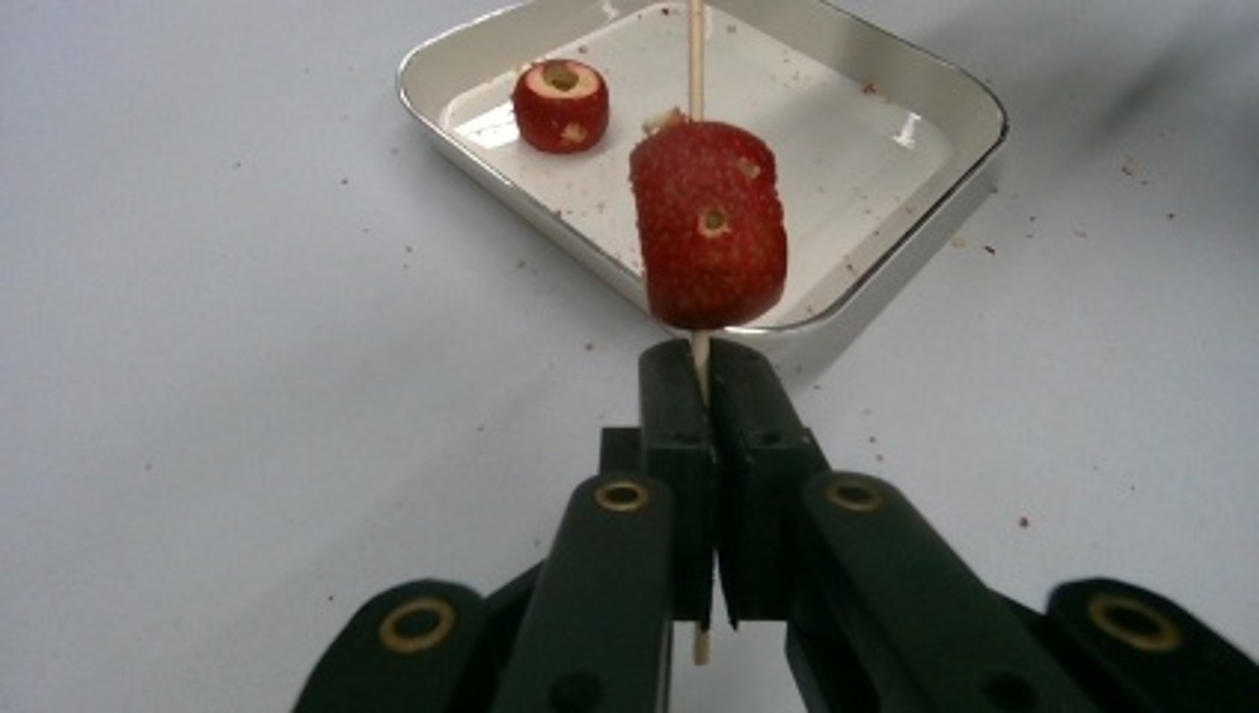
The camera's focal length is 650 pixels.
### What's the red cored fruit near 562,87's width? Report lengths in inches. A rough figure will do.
~1 inch

